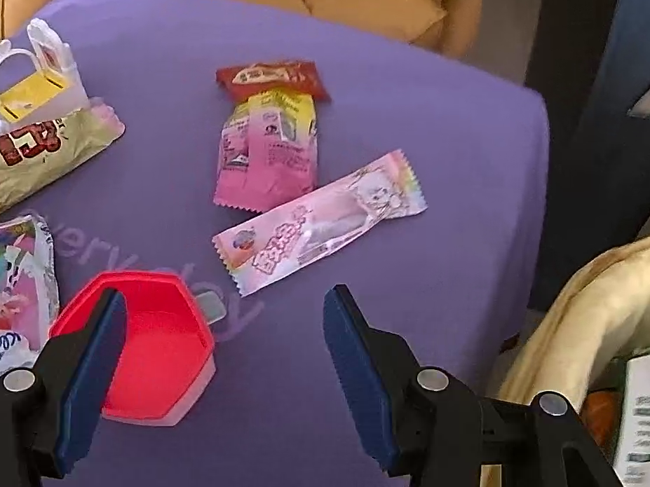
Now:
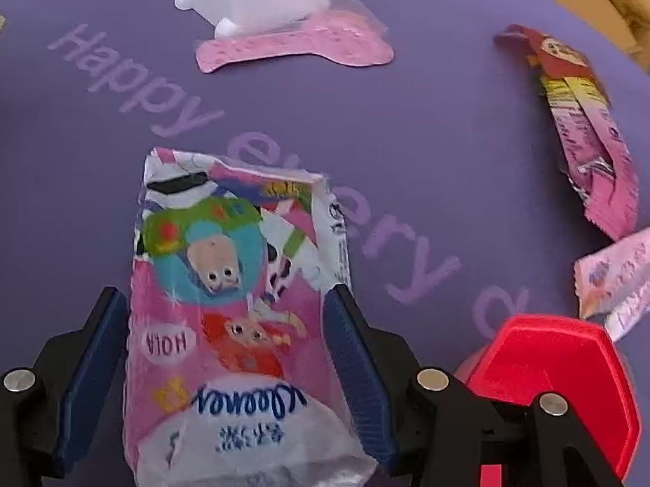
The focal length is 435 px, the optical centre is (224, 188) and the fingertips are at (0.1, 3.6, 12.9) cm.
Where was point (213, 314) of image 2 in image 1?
out of view
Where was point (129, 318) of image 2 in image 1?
out of view
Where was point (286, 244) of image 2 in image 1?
[16, 258]
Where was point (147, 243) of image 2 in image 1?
out of view
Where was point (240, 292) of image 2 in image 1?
out of view
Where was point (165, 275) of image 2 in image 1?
out of view
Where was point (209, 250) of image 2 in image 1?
out of view
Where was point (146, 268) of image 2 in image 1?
out of view
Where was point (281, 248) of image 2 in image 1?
[13, 261]
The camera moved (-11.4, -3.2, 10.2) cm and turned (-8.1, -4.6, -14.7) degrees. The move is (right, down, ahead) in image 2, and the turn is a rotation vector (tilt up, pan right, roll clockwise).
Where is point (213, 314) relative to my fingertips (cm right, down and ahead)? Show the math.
In image 1: out of view, so can't triangulate
Depth ≈ 11.0 cm
Right of the camera = (x - centre x) · depth / focal length = (213 - 224) · 11.0 / 435 = -0.3 cm
Down from the camera = (y - centre y) · depth / focal length = (314 - 188) · 11.0 / 435 = 3.2 cm
From the fingertips = (right, down, depth) - fingertips = (-0.3, 3.2, 11.0) - (0.1, 3.6, 12.9) = (-0.4, -0.4, -1.9) cm
Would closing now pinch that exact spot? yes
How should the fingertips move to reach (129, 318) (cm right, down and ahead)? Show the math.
In image 1: out of view, so can't triangulate
Depth ≈ 11.1 cm
Right of the camera ≈ -2.5 cm
Down from the camera ≈ 3.5 cm
From the fingertips = (right, down, depth) - fingertips = (-2.5, 3.5, 11.1) - (0.1, 3.6, 12.9) = (-2.6, -0.1, -1.8) cm
Would closing now pinch that exact spot? maybe
